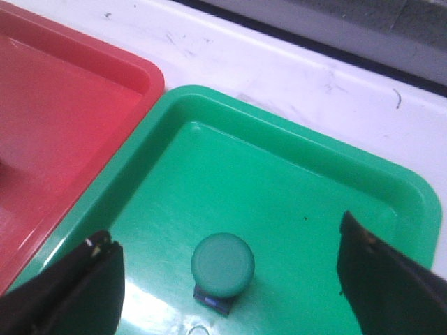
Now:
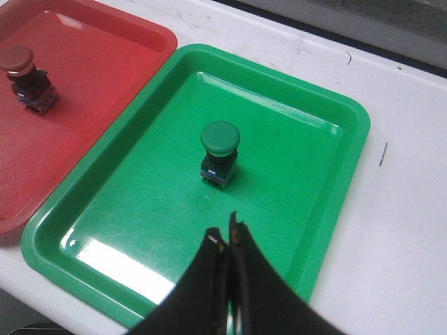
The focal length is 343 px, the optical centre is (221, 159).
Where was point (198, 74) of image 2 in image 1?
[194, 125]
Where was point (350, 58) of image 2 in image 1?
[399, 99]
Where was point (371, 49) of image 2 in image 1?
[426, 84]
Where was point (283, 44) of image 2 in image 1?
[308, 78]
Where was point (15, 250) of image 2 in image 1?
out of view
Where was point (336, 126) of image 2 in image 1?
[390, 208]
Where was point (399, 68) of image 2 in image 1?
out of view
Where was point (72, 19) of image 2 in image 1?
[29, 45]
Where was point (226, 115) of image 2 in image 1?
[232, 188]
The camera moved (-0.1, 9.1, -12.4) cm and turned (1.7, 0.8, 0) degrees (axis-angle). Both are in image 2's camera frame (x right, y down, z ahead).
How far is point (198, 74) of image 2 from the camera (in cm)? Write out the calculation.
Same point in image 1: (194, 125)
Lens distortion: small
Without the rotation = (194, 125) rotated by (-1.7, -0.8, 0) degrees = (189, 135)
Disparity in y = 135 − 74 = 61 px
Pixels from centre = 135 − 159 = -24 px
Depth = (focal length × move down − pixels from centre × move ahead) ÷ disparity = (343 × 9.1 − (-24) × (-12.4)) ÷ 61 = (3121.3 − 297.6) ÷ 61 = 2823.7 ÷ 61 = 46.3 cm
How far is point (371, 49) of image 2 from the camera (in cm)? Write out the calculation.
Same point in image 1: (426, 84)
Lens distortion: small
Without the rotation = (426, 84) rotated by (-1.7, -0.8, 0) degrees = (418, 95)
Disparity in x = 418 − 371 = 47 px
Pixels from centre = 418 − 221 = 197 px
Depth = (focal length × move right − pixels from centre × move ahead) ÷ disparity = (343 × (-0.1) − 197 × (-12.4)) ÷ 47 = (-34.3 − (-2442.8)) ÷ 47 = 2408.5 ÷ 47 = 51.2 cm
